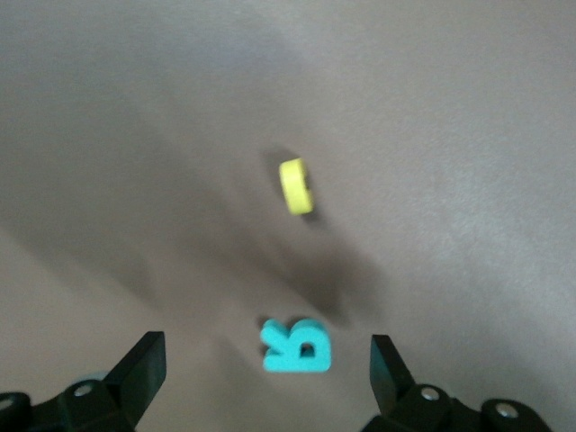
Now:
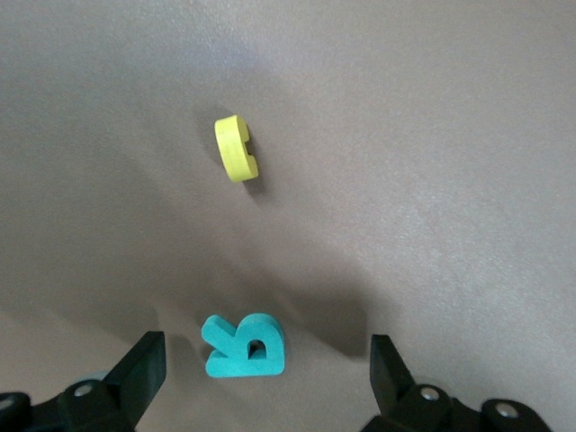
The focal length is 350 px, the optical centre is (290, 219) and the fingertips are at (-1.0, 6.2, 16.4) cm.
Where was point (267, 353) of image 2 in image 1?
[316, 353]
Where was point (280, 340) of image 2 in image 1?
[327, 343]
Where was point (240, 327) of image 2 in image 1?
[293, 331]
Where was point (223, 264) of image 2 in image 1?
[282, 277]
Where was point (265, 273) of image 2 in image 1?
[316, 286]
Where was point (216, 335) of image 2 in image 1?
[272, 336]
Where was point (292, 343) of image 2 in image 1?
[338, 345]
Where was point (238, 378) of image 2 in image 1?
[290, 373]
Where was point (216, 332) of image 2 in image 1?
[272, 334]
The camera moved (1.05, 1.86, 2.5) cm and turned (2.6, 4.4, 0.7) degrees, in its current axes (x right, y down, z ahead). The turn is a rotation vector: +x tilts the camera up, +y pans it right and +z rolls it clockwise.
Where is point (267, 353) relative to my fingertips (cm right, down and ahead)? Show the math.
Match in image 1: (316, 353)
Lens distortion: small
Corrected for the turn = (316, 353) rotated by (-2.6, -4.4, -0.7) degrees = (291, 371)
Disparity in x = 291 - 267 = 24 px
Pixels from centre = 291 - 290 = 1 px
Depth = (focal length × move right - pixels from centre × move ahead) / disparity = (350 × 1.05 - 1 × 2.5) / 24 = (367.5 - 2.5) / 24 = 365 / 24 = 15.2 cm
Right of the camera = (x - centre x) × depth / focal length = (267 - 290) × 15.2 / 350 = -1.0 cm
Down from the camera = (y - centre y) × depth / focal length = (353 - 219) × 15.2 / 350 = 5.8 cm
From the fingertips = (right, down, depth) - fingertips = (-1.0, 5.8, 15.2) - (-1.0, 6.2, 16.4) = (0.0, -0.4, -1.2) cm
Would the fingertips close on that exact spot? yes
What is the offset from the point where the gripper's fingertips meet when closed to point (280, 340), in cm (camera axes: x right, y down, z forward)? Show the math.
Match in image 1: (327, 343)
Lens distortion: small
Corrected for the turn = (327, 343) rotated by (-2.6, -4.4, -0.7) degrees = (302, 360)
Disparity in x = 302 - 280 = 22 px
Pixels from centre = 302 - 290 = 12 px
Depth = (focal length × move right - pixels from centre × move ahead) / disparity = (350 × 1.05 - 12 × 2.5) / 22 = (367.5 - 30) / 22 = 337.5 / 22 = 15.3 cm
Right of the camera = (x - centre x) × depth / focal length = (280 - 290) × 15.3 / 350 = -0.4 cm
Down from the camera = (y - centre y) × depth / focal length = (340 - 219) × 15.3 / 350 = 5.3 cm
From the fingertips = (right, down, depth) - fingertips = (-0.4, 5.3, 15.3) - (-1.0, 6.2, 16.4) = (0.6, -0.9, -1.1) cm
Would the fingertips close on that exact spot? yes
